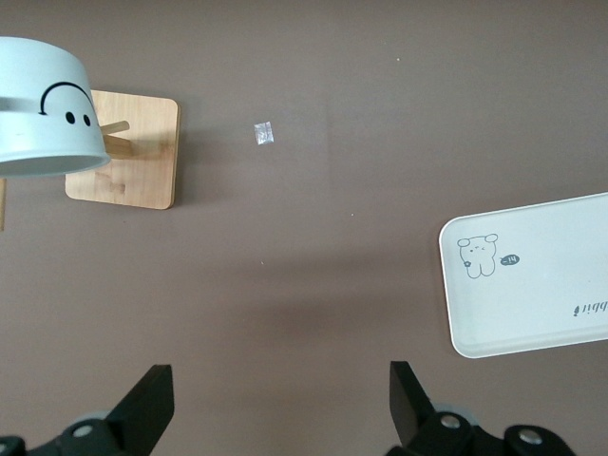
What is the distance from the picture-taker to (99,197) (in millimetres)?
538

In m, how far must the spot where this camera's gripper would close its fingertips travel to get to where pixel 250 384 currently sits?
0.457

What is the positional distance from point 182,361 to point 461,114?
55.9 cm

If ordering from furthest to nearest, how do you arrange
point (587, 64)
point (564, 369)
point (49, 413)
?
point (49, 413), point (564, 369), point (587, 64)

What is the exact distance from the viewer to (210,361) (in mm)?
575

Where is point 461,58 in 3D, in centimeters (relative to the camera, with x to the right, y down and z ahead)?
(21.5, -24.3, 51.0)

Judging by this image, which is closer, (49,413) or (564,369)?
(564,369)

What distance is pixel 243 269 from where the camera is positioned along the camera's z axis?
21.89 inches

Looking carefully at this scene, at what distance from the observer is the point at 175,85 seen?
52.7 centimetres

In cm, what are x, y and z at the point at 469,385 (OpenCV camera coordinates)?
(25.2, 23.7, 56.6)

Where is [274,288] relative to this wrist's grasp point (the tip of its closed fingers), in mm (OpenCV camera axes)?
(-39, 23, 394)

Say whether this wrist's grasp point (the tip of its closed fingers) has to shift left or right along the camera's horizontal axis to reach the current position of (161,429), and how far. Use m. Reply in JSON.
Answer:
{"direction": "left", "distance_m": 0.044}

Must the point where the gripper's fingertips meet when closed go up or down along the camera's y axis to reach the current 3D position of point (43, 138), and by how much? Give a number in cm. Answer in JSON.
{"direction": "up", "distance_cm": 12.9}

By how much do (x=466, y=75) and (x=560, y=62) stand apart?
0.128 meters

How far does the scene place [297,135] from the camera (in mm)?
530

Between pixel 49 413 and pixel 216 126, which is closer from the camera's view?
pixel 216 126

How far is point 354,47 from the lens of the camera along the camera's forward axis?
0.513 metres

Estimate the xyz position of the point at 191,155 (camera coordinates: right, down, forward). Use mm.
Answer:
(-169, -113, 538)

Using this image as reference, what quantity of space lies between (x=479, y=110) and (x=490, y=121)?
0.87 inches

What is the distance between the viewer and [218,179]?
54.1 centimetres

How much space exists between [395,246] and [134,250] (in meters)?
0.394

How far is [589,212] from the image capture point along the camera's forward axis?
1.730 feet

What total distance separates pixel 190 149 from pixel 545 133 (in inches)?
20.11

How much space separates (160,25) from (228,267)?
360mm

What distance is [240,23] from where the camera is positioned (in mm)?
513

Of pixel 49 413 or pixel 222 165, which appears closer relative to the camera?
pixel 222 165

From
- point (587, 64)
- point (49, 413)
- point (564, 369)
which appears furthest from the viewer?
point (49, 413)
